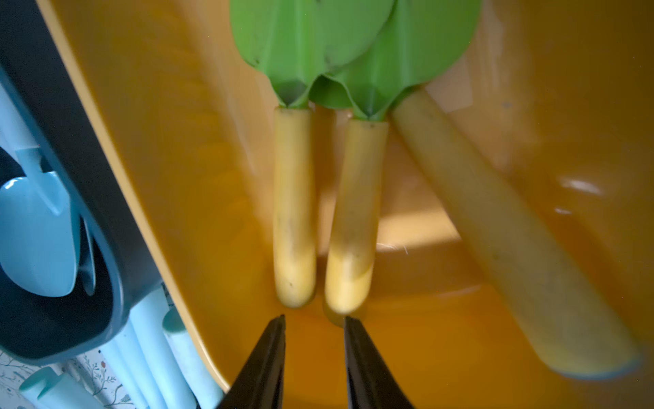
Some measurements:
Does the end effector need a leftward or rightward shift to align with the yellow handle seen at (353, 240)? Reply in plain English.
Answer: Pretty sure it's right.
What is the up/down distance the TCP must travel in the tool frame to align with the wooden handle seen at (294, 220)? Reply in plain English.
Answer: Estimate: 1.2 in up.
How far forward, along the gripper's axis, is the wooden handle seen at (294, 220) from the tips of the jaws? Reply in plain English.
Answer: 1.2 in.
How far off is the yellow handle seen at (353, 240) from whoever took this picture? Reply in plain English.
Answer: That's 4.1 in.
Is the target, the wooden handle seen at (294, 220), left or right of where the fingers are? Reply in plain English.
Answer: Left, as far as I can tell.
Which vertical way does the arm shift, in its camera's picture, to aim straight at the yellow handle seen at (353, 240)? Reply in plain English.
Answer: The answer is up.
